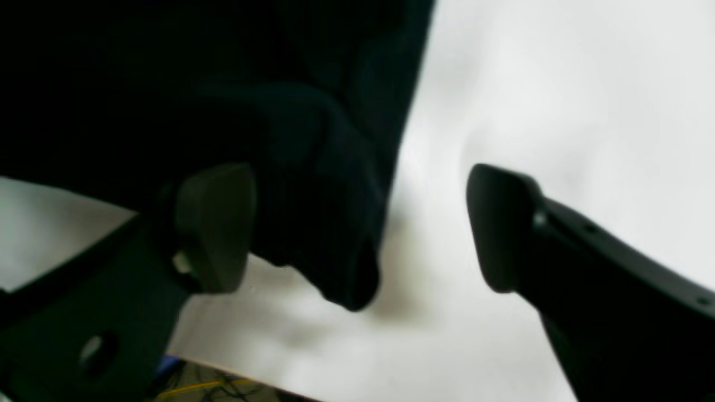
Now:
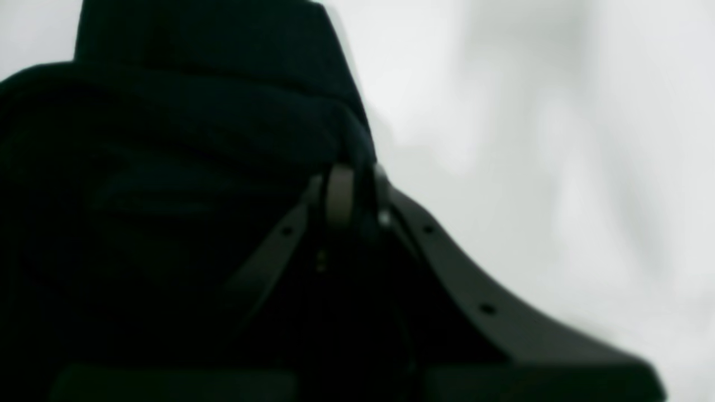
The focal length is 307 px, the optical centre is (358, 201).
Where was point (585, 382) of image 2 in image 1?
on the gripper
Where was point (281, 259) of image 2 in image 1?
on the gripper
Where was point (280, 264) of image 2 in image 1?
on the gripper
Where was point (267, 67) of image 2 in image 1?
out of view
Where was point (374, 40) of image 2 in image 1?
out of view
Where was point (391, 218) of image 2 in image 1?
on the gripper
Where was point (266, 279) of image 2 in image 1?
on the gripper
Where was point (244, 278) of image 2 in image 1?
on the gripper
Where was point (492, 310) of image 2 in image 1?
on the gripper
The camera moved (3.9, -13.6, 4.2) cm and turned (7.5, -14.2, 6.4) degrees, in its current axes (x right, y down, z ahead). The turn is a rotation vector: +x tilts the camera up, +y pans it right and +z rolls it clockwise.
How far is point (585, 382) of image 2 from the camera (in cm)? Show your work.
In image 1: it moves with the camera, so can't triangulate
Estimated depth ≈ 3.6 cm
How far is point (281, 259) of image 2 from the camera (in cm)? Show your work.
In image 1: it moves with the camera, so can't triangulate
Estimated depth ≈ 7.3 cm
